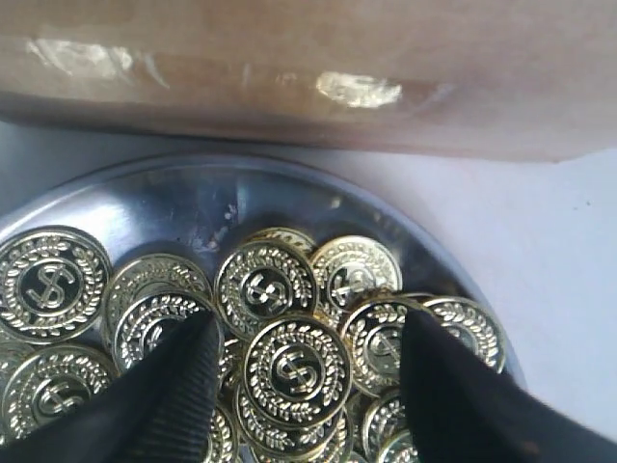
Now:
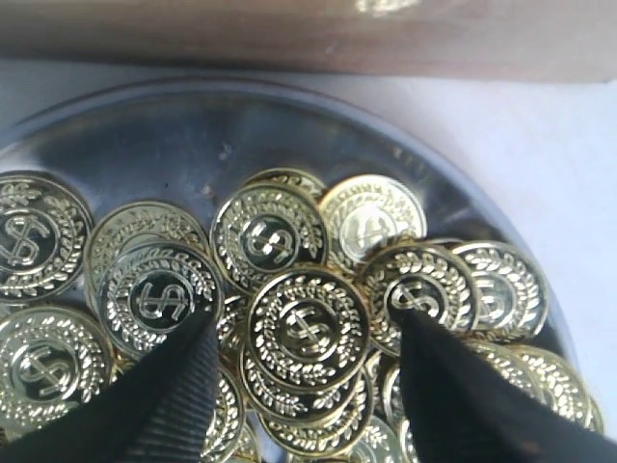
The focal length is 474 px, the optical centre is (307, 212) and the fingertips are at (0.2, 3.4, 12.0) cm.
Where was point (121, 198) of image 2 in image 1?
[139, 250]
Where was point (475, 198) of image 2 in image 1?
[444, 259]
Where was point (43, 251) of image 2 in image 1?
[68, 295]
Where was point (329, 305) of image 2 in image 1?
[316, 350]
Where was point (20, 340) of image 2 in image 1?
[43, 375]
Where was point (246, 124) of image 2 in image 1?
[249, 190]
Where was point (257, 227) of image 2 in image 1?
[256, 278]
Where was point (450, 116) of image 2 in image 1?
[423, 187]
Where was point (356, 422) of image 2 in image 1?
[337, 457]
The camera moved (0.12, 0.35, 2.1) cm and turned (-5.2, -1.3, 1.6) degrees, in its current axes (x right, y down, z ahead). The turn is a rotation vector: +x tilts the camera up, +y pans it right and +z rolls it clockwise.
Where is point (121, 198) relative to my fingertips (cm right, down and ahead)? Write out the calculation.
Match in image 1: (139, 250)
Lens distortion: small
Corrected for the turn = (139, 250) rotated by (5.2, 1.3, -1.6) degrees = (152, 211)
Parallax in x = 152 - 121 = 31 px
Pixels from centre = 152 - 307 = -155 px
Depth = (focal length * move right - pixels from centre * move ahead) / parallax = (474 * 0.12 - (-155) * 2.1) / 31 = (56.88 - (-325.5)) / 31 = 382.38 / 31 = 12.3 cm
Right of the camera = (x - centre x) * depth / focal length = (121 - 307) * 12.3 / 474 = -4.8 cm
Down from the camera = (y - centre y) * depth / focal length = (198 - 212) * 12.3 / 474 = -0.4 cm
From the fingertips = (right, down, depth) - fingertips = (-4.8, -0.4, 12.3) - (0.2, 3.4, 12.0) = (-5.0, -3.8, 0.3) cm
If I closed now, would that point be between the fingertips? no
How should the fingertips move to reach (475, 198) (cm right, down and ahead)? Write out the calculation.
Match in image 1: (444, 259)
Lens distortion: small
Corrected for the turn = (444, 259) rotated by (5.2, 1.3, -1.6) degrees = (456, 212)
Parallax in x = 456 - 475 = -19 px
Pixels from centre = 456 - 307 = 149 px
Depth = (focal length * move right - pixels from centre * move ahead) / parallax = (474 * 0.12 - 149 * 2.1) / (-19) = (56.88 - 312.9) / (-19) = -256.02 / (-19) = 13.5 cm
Right of the camera = (x - centre x) * depth / focal length = (475 - 307) * 13.5 / 474 = 4.8 cm
Down from the camera = (y - centre y) * depth / focal length = (198 - 212) * 13.5 / 474 = -0.4 cm
From the fingertips = (right, down, depth) - fingertips = (4.8, -0.4, 13.5) - (0.2, 3.4, 12.0) = (4.6, -3.8, 1.5) cm
If I closed now, would that point be between the fingertips? no
